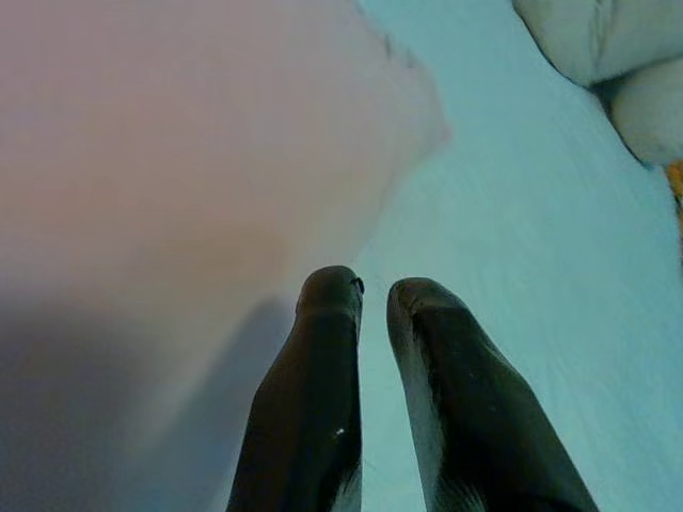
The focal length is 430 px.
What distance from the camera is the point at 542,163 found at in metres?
0.593

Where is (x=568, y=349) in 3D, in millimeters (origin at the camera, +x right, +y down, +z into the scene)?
(228, 95, 438)

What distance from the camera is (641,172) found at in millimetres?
876

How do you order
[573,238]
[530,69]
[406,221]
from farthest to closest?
[530,69] > [573,238] > [406,221]

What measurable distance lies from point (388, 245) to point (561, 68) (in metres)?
0.710

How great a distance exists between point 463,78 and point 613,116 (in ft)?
1.749

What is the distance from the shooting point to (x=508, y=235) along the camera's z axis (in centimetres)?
45.8

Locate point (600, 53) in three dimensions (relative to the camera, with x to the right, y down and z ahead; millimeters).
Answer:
(488, -378, 818)

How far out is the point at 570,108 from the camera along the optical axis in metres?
0.784

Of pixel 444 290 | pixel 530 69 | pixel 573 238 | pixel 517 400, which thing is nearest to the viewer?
pixel 517 400

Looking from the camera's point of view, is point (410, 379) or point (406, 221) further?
point (406, 221)

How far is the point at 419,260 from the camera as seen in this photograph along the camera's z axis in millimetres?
353

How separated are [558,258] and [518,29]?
19.89 inches

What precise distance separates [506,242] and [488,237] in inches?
1.21

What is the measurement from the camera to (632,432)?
445 millimetres

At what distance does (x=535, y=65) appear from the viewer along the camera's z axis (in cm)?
76.6

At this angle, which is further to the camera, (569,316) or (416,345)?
(569,316)

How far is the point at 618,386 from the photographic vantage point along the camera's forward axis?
1.539 feet

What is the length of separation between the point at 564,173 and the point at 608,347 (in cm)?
26.5

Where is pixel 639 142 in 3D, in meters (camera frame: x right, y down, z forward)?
(0.596, -0.224, 0.868)

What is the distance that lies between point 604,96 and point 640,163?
15.9 centimetres

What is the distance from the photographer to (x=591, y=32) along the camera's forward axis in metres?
0.798
